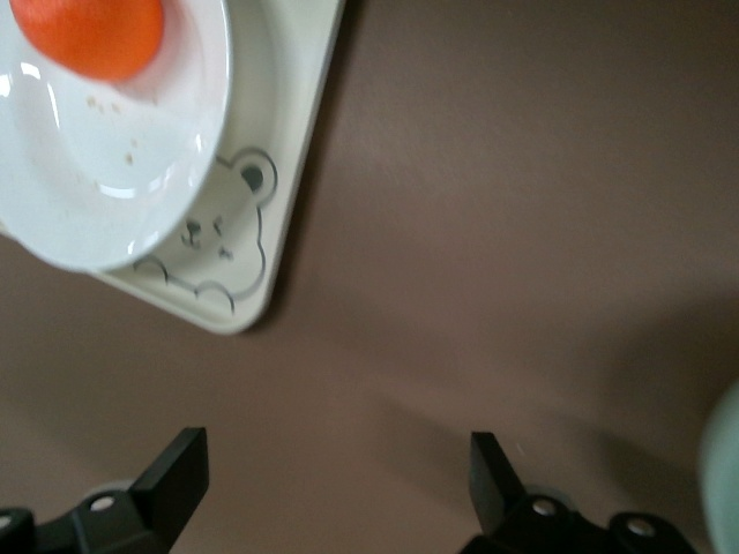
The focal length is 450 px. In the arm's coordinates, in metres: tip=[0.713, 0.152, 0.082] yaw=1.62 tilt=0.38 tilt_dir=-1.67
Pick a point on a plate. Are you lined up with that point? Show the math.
Plate: at (106, 162)
Going straight down, the gripper lands at: (410, 376)
Offset right in the picture ≈ -0.213 m
Offset up in the picture ≈ 0.134 m
Picture right, in the arm's axes = (cos(yaw), sin(yaw)) = (cos(1.62), sin(1.62)) = (-0.049, 0.999)
Picture up, in the arm's axes = (-sin(yaw), cos(yaw)) = (-0.999, -0.049)
Move = offset right × picture right + offset up × picture up = -0.213 × (-0.049, 0.999) + 0.134 × (-0.999, -0.049) = (-0.123, -0.219) m
Target = tip + move = (0.713, 0.152) + (-0.123, -0.219) = (0.590, -0.067) m
Length of the move = √((-0.123)² + (-0.219)²) = 0.251 m
Lined up (within 0.02 m)? 0.251 ≥ 0.02, so no
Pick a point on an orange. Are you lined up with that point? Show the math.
Orange: at (101, 39)
Going straight down, the gripper lands at: (410, 376)
Offset right in the picture ≈ -0.159 m
Offset up in the picture ≈ 0.188 m
Picture right, in the arm's axes = (cos(yaw), sin(yaw)) = (cos(1.62), sin(1.62)) = (-0.049, 0.999)
Picture up, in the arm's axes = (-sin(yaw), cos(yaw)) = (-0.999, -0.049)
Move = offset right × picture right + offset up × picture up = -0.159 × (-0.049, 0.999) + 0.188 × (-0.999, -0.049) = (-0.180, -0.168) m
Target = tip + move = (0.713, 0.152) + (-0.180, -0.168) = (0.533, -0.016) m
Length of the move = √((-0.180)² + (-0.168)²) = 0.246 m
Lined up (within 0.02 m)? 0.246 ≥ 0.02, so no
